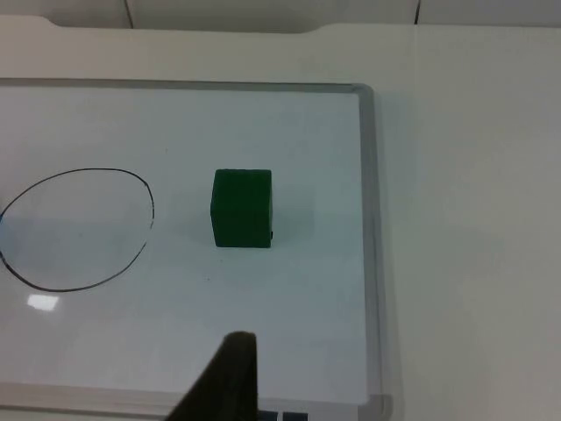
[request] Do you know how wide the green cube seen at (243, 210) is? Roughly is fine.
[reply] about 5 centimetres
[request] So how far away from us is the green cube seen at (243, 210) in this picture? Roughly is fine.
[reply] about 43 centimetres
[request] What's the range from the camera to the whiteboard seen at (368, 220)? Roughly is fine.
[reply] about 48 centimetres
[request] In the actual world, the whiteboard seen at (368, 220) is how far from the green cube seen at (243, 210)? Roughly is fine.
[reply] about 12 centimetres
